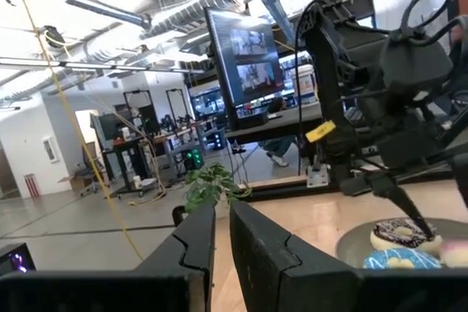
(1) Forward distance along the gripper's axis, fingertips to the dark brown sprinkled donut at column 400, row 233? In cm, please. Roughly is fine.
Solution: 23cm
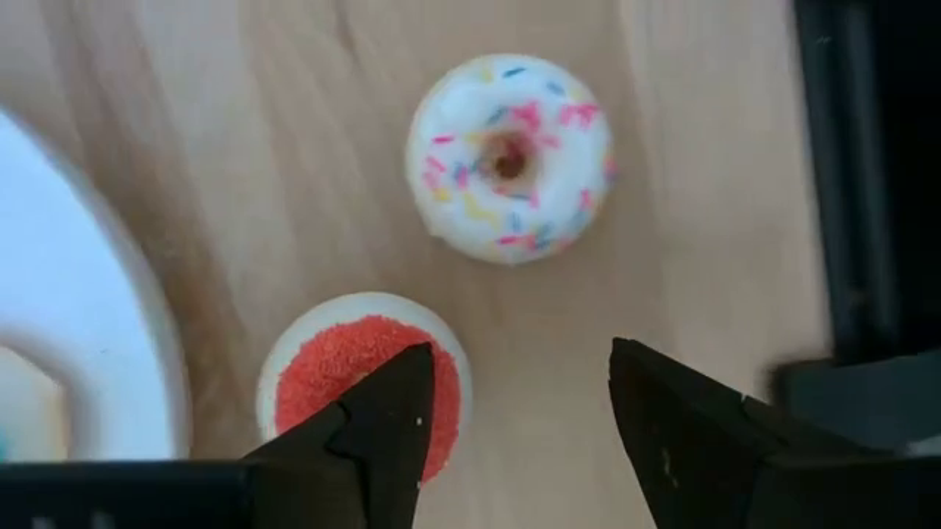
(2) Forward distance along the gripper's axis, fingertips to the white sprinkled donut at column 506, row 156? In cm, please. Roughly is fine.
Solution: 2cm
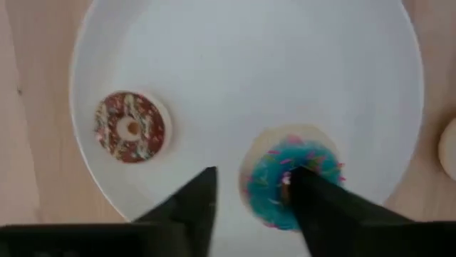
(3) Forward distance along the gripper's axis, fingertips to the small brown donut at column 131, row 128? In cm, please. Roughly is fine.
Solution: 4cm
